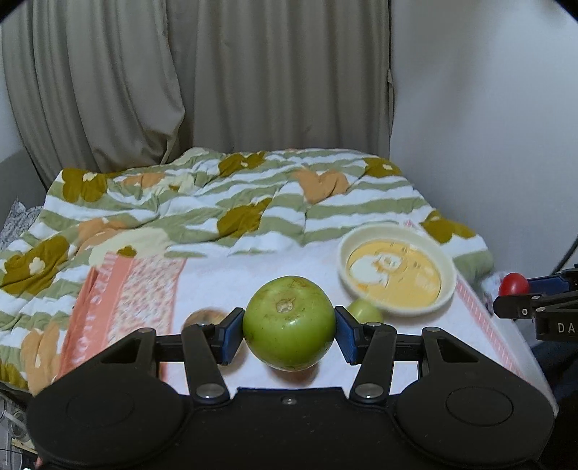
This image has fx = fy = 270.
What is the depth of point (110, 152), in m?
1.126
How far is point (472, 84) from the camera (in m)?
0.662
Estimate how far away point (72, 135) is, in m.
1.017
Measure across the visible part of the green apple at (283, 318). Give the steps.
Real size ≈ 4.8 cm
Edges: (253, 295), (326, 351)
Size in pixels = √((326 - 253)² + (351 - 295)²) = 92 px
